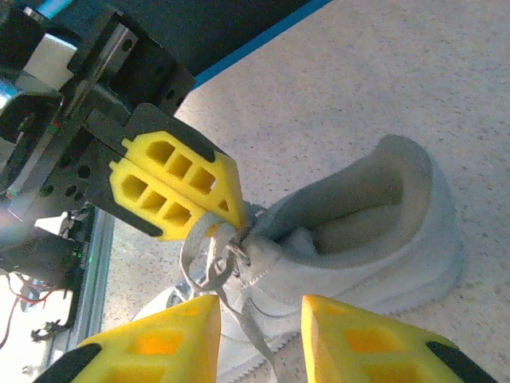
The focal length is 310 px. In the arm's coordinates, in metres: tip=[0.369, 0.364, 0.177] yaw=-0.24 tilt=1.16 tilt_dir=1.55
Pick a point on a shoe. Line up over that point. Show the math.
Shoe: at (386, 235)
Where the gripper would land: (367, 375)
Offset right in the image ≈ 0.039 m
Offset up in the image ≈ 0.050 m
Image right, in the arm's axes = (cos(yaw), sin(yaw)) = (cos(-0.24), sin(-0.24)) = (0.971, -0.238)
Image up, in the arm's axes = (-sin(yaw), cos(yaw)) = (0.238, 0.971)
Move = offset right × image right + offset up × image up = 0.039 × (0.971, -0.238) + 0.050 × (0.238, 0.971) = (0.050, 0.039) m
Goal = tip + move = (0.369, 0.364) + (0.050, 0.039) = (0.419, 0.403) m
Length of the move = √(0.050² + 0.039²) = 0.063 m
Already lined up (within 0.02 m)? 0.063 ≥ 0.02, so no
